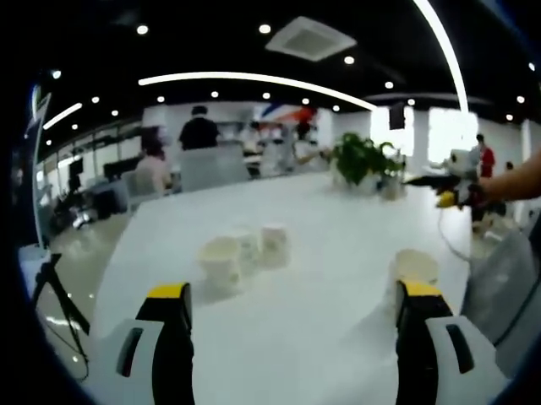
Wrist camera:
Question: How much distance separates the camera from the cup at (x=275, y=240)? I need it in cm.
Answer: Looks like 33.1 centimetres.

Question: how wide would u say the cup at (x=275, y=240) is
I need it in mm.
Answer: Somewhere near 52 millimetres.

